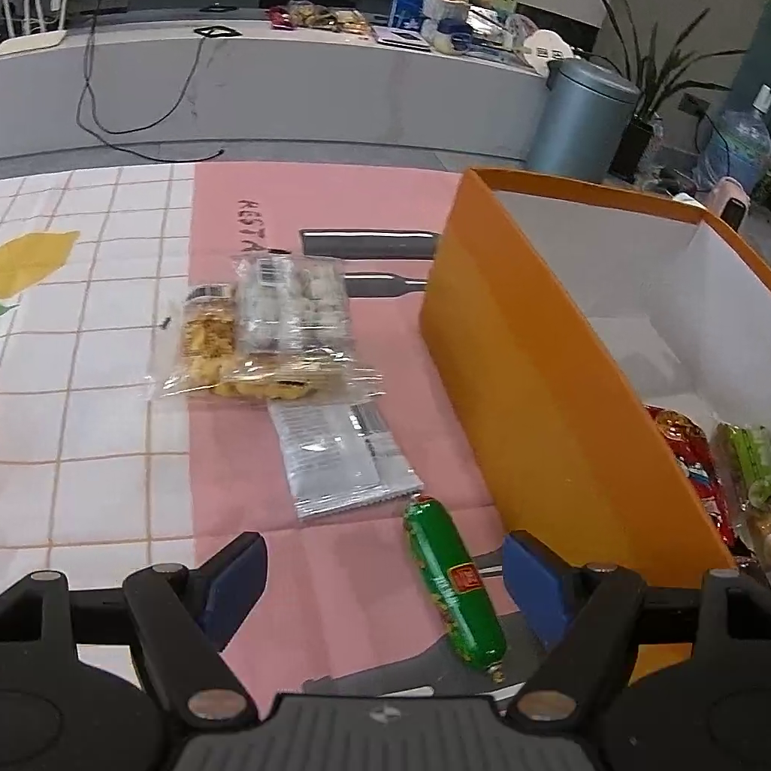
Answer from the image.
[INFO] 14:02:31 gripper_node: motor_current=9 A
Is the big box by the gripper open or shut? Open at the top.
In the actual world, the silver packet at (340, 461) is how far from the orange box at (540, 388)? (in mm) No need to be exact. 101 millimeters
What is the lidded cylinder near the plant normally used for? Holding rubbish.
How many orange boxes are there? There is one orange box.
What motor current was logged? The logged motor current was 9 A.
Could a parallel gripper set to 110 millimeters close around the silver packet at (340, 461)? yes
